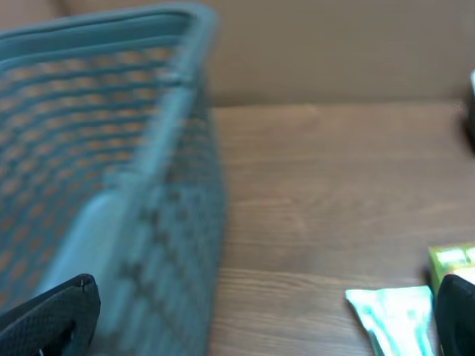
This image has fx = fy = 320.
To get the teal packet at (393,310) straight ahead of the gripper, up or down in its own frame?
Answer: Down.
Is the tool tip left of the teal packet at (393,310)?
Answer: Yep.
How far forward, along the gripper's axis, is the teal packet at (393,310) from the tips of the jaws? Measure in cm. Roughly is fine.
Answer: 17 cm.
